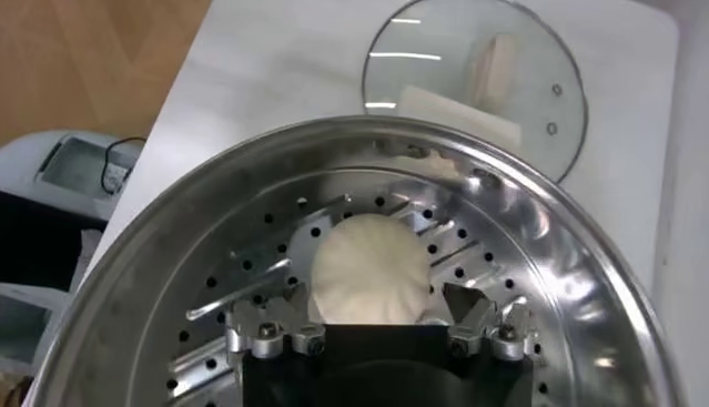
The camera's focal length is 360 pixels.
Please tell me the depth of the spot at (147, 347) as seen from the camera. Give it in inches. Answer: 8.5 in or so.
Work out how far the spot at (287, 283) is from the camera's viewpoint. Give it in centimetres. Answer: Around 23.8 cm.
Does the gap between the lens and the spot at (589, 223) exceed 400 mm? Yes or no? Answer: No
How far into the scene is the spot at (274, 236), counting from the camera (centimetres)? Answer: The spot at (274, 236) sits about 24.5 cm away.
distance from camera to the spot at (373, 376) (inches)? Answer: Close to 5.2 in.
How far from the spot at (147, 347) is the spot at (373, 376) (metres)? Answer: I get 0.157 m.
